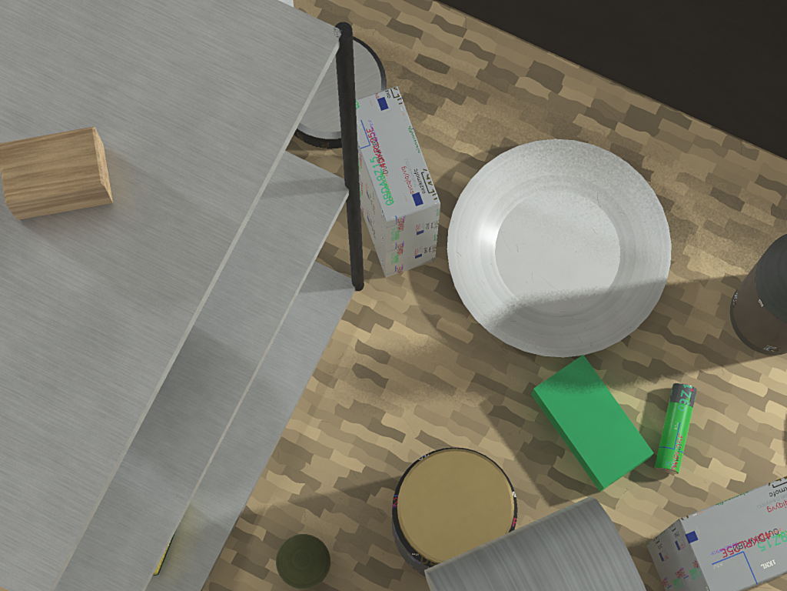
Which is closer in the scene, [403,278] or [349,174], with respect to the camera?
[349,174]

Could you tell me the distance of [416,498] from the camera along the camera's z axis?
1.417m

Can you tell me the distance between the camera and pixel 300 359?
60.68 inches

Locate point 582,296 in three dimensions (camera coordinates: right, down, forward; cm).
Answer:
(14.3, 0.1, 156.0)

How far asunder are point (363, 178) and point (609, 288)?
223 millimetres

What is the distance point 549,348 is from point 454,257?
9.8 cm

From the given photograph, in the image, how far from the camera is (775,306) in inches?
56.35

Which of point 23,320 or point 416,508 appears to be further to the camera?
point 416,508

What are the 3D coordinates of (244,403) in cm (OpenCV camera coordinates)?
(-11.0, 8.0, 153.4)

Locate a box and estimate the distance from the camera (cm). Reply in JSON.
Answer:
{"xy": [395, 185], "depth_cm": 140.7}

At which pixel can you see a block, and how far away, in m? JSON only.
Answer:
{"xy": [592, 423], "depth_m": 1.517}

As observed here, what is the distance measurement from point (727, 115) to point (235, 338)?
95.1 cm

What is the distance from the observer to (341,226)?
1576mm

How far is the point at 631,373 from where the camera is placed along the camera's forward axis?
5.092 ft

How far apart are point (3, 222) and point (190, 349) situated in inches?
11.22

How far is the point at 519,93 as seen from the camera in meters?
1.599

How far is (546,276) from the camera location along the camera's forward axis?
5.130 ft

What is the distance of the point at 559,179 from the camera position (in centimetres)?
157.6

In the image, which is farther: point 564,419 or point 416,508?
point 564,419
